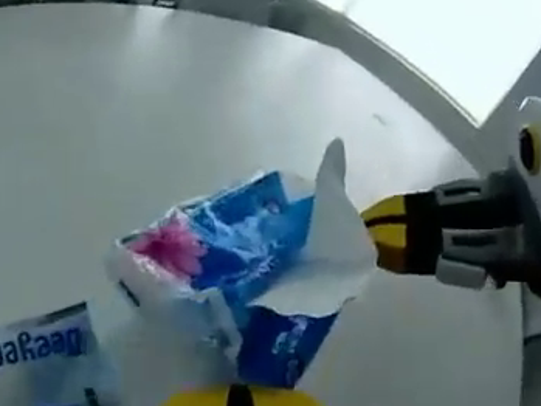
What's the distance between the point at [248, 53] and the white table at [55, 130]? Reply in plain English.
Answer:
About 44.3 centimetres.
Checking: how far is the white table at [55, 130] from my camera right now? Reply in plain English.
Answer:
The white table at [55, 130] sits about 27.3 centimetres away.
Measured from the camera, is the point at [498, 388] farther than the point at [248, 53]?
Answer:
no
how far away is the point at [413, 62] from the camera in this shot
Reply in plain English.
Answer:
Maybe 190.8 centimetres.
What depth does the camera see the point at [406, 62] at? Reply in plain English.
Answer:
Somewhere near 187.5 centimetres.
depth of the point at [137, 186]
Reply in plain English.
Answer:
That's 27.3 centimetres.
